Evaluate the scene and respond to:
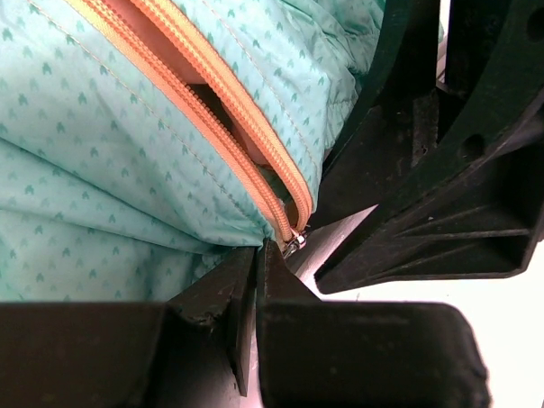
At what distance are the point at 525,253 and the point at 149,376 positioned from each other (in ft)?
0.469

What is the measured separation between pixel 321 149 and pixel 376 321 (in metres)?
0.115

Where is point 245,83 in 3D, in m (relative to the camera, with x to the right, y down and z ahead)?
(-0.009, -0.040, 0.116)

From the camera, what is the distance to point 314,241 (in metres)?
0.198

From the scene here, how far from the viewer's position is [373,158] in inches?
6.50

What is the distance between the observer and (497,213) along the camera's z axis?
5.09 inches

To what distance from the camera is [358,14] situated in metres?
0.192

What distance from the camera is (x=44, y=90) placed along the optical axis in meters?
0.099

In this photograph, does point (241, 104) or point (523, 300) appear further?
point (523, 300)

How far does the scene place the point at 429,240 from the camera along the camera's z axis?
13.5 centimetres

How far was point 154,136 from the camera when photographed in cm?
10.9

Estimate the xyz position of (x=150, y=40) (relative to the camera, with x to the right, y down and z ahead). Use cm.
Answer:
(-3.6, -4.8, 10.5)

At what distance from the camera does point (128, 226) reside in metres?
0.121

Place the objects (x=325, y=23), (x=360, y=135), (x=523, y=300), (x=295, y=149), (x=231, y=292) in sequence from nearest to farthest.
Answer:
(x=231, y=292)
(x=295, y=149)
(x=360, y=135)
(x=325, y=23)
(x=523, y=300)

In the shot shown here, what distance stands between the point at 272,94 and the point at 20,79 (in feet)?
0.245

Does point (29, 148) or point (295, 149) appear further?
point (295, 149)

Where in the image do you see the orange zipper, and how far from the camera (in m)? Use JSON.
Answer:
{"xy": [209, 87], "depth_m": 0.115}

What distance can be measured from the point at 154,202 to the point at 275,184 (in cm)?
4.5
